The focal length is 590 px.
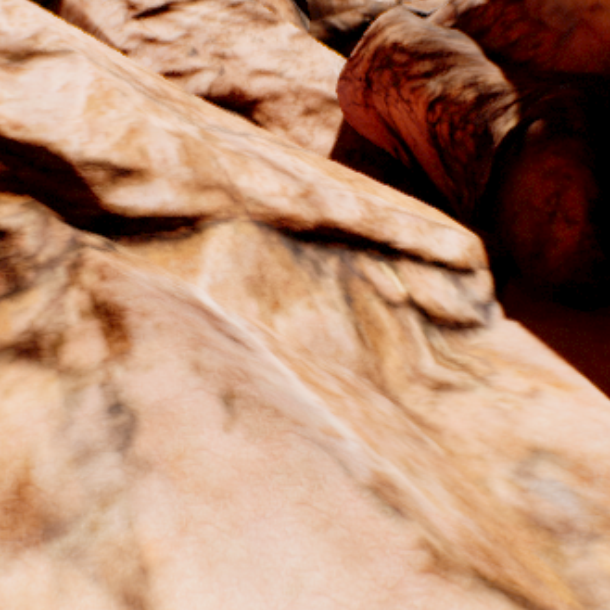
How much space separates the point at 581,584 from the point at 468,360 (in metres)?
2.35

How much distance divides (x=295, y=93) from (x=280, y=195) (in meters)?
6.52

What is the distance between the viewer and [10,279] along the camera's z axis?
4209 millimetres

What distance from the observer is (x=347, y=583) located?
2548 mm

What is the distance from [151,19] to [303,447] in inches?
485

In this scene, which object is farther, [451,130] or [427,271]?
[451,130]

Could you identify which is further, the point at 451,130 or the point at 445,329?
the point at 451,130

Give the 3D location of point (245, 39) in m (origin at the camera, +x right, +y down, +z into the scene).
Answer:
(-1.33, -5.88, 12.54)

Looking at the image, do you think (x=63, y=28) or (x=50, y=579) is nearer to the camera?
(x=50, y=579)

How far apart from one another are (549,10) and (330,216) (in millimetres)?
4226

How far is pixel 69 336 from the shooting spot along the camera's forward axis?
3.72 m

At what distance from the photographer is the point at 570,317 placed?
5778 mm

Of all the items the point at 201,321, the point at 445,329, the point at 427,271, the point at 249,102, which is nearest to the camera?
the point at 201,321

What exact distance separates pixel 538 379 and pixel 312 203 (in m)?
2.66

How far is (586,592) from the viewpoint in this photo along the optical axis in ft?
9.59

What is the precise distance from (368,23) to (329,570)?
2153 centimetres

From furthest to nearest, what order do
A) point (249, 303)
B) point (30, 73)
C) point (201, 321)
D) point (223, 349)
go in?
point (30, 73), point (249, 303), point (201, 321), point (223, 349)

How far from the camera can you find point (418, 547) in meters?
2.63

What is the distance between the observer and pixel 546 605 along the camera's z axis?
265 centimetres

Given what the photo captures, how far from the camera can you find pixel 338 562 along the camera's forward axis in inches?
103

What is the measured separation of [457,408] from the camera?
4468mm

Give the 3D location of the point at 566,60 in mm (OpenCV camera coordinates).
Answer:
(3152, -3007, 7270)

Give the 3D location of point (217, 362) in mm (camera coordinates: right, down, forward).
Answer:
(-516, 319, 3446)
